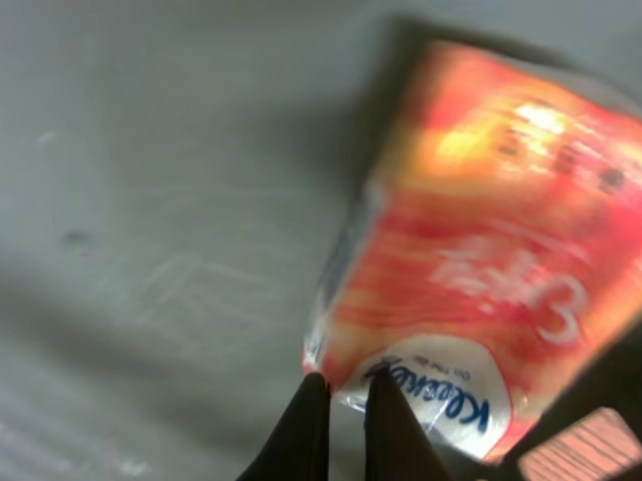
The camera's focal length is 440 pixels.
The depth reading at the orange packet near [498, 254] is 94 millimeters.
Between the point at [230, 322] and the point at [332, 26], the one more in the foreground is the point at [332, 26].
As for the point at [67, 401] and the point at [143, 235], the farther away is the point at [67, 401].
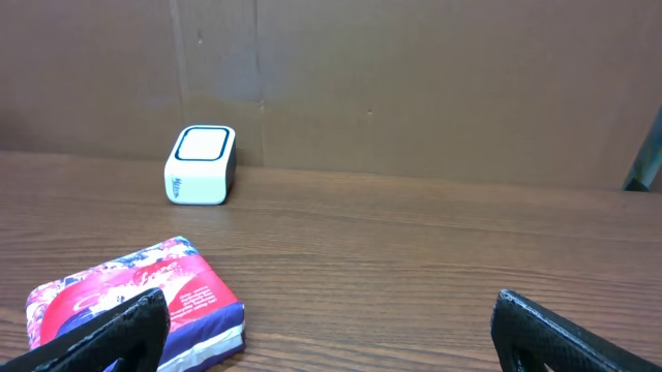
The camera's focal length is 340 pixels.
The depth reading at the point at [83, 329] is 69 millimeters.
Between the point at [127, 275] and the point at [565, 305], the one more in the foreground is the point at [127, 275].
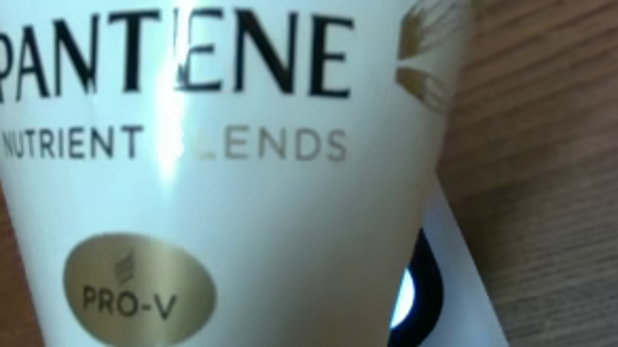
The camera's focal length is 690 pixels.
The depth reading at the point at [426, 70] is 61 millimeters.
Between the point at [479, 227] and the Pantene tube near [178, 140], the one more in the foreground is the Pantene tube near [178, 140].
